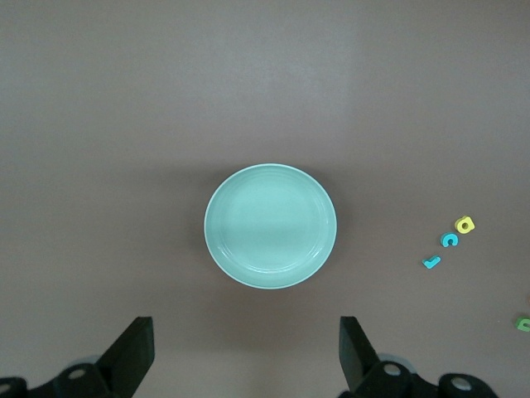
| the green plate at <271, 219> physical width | 20 cm |
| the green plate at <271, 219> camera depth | 50 cm |
